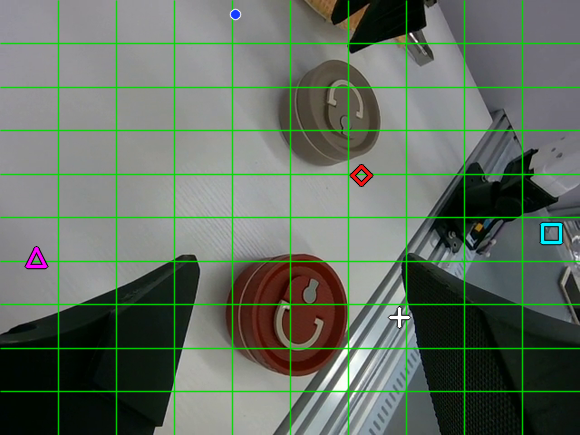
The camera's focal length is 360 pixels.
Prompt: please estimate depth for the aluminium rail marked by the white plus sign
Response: Around 51.1 centimeters.

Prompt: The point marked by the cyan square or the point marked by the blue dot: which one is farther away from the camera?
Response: The point marked by the cyan square.

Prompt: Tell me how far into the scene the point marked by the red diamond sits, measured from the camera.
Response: Around 50.4 centimeters.

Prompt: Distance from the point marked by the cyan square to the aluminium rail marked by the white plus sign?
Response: Around 61.0 centimeters.

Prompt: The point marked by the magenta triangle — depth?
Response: Around 27.7 centimeters.

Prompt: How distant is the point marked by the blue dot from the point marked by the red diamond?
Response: Around 25.9 centimeters.

